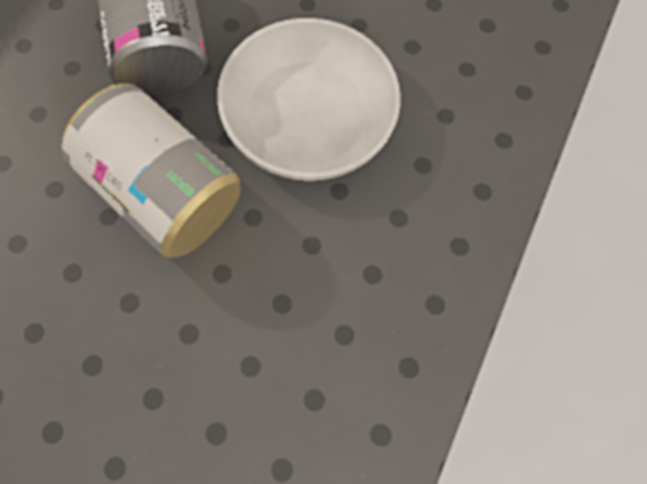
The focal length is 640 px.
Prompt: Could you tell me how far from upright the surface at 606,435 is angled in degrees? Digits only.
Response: 90

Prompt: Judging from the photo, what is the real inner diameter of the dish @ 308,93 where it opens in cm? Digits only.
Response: 13

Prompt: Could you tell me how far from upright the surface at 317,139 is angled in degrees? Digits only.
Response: 90

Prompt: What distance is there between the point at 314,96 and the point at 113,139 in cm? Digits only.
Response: 17

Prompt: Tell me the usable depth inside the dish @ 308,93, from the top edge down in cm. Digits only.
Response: 3

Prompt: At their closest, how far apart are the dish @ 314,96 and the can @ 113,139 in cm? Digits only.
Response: 2

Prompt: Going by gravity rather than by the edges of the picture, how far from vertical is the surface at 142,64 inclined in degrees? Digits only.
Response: 0

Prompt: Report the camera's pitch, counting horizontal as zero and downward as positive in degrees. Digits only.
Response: 72

